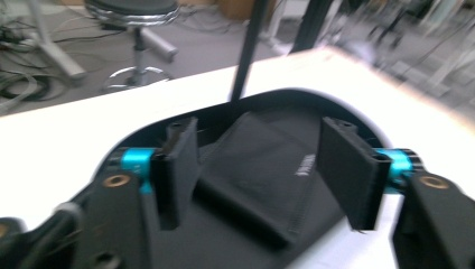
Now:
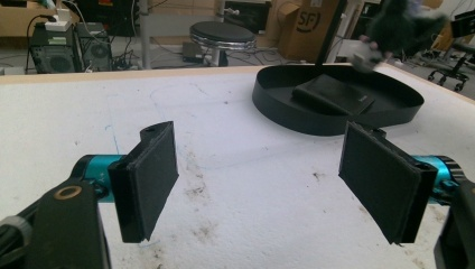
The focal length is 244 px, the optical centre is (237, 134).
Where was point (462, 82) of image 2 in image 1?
[399, 37]
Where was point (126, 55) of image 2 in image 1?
[11, 24]
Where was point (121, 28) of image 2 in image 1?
out of view
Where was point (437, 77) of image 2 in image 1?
[376, 35]
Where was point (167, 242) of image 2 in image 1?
out of view
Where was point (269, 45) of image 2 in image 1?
[208, 2]
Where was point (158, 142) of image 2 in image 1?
on the gripper
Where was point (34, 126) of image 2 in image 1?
out of view
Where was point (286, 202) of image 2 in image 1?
out of view
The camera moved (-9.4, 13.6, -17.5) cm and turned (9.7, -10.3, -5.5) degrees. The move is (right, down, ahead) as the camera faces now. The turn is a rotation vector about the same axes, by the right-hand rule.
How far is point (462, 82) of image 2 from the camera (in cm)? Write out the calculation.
Match in image 1: (399, 37)
Lens distortion: small
Without the rotation = (399, 37) rotated by (-9.7, 10.3, 5.5) degrees = (469, 91)
Parallax in y = 91 - 82 = 9 px, too small to triangulate
Depth ~ 283.9 cm
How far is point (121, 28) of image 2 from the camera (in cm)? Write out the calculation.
Match in image 1: out of view, so can't triangulate
Depth ~ 216.7 cm
